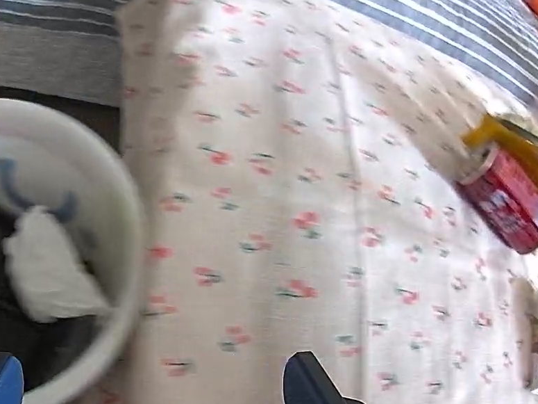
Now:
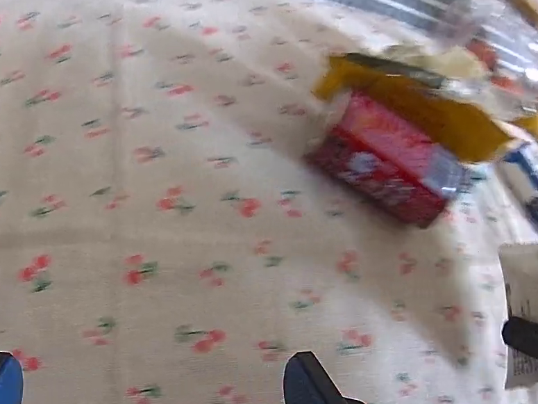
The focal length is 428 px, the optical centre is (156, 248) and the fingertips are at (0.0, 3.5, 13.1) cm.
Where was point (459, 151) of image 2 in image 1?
out of view
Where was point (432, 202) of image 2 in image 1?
[534, 237]
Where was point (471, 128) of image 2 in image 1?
out of view
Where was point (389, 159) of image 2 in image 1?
[516, 199]
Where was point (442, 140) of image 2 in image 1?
out of view
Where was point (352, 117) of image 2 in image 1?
[499, 164]
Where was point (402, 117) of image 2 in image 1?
[525, 171]
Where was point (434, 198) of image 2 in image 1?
[537, 235]
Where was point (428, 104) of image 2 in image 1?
out of view
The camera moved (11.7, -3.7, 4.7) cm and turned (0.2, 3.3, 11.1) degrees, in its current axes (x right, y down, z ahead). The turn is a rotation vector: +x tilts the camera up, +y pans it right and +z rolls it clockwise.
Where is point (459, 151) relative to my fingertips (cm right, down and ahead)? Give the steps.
Match in image 1: out of view, so can't triangulate
Depth by eye ≈ 19.5 cm
Right of the camera ≈ 17.3 cm
Down from the camera ≈ -5.5 cm
Offset = (right, down, depth) − fingertips = (17.3, -5.5, 19.5) − (0.0, 3.5, 13.1) = (17.3, -9.0, 6.4) cm
Would the fingertips close on that exact spot? no
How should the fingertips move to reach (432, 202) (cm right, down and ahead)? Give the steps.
Match in image 1: (534, 237)
Lens distortion: too large to triangulate
Depth by eye ≈ 19.7 cm
Right of the camera ≈ 15.0 cm
Down from the camera ≈ -2.5 cm
Offset = (right, down, depth) − fingertips = (15.0, -2.5, 19.7) − (0.0, 3.5, 13.1) = (15.0, -6.0, 6.6) cm
Would the fingertips close on that exact spot? no
